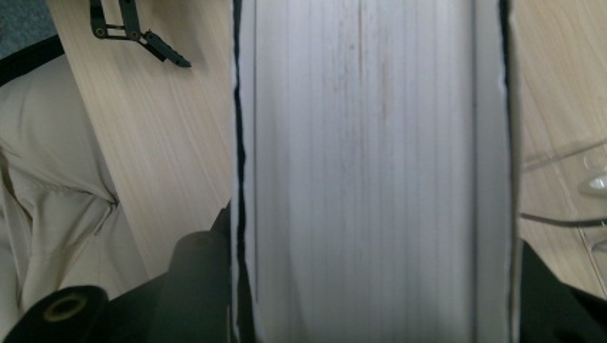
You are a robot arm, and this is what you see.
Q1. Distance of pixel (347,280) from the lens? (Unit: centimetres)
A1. About 6.2 centimetres

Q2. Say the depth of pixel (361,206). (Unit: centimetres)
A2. About 6.1 centimetres

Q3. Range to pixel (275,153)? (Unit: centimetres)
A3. About 6.3 centimetres

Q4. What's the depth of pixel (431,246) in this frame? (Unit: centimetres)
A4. About 6.0 centimetres

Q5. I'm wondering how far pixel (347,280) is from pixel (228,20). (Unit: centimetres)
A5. About 28.2 centimetres

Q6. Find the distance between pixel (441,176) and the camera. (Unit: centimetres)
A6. About 5.9 centimetres

